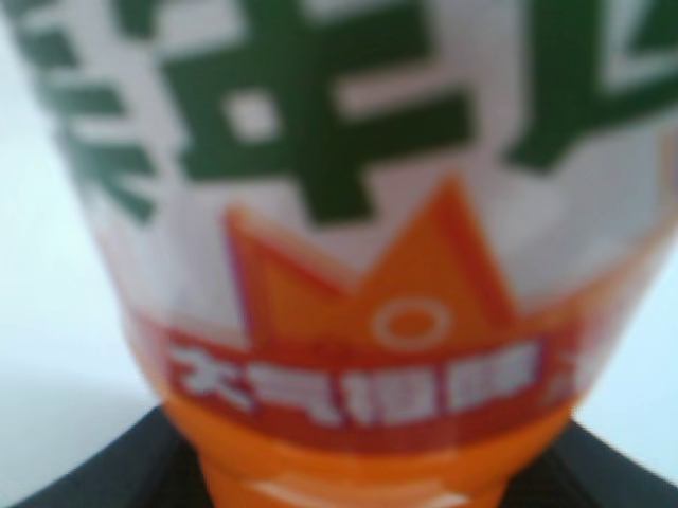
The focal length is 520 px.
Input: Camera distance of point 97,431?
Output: 17.7 centimeters
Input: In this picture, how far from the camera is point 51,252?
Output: 22.9 centimeters
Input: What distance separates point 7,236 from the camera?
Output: 23.4 centimeters
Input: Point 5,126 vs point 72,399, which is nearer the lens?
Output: Point 72,399
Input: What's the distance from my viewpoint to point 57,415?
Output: 17.8 centimeters
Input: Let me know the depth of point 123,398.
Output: 18.5 centimeters
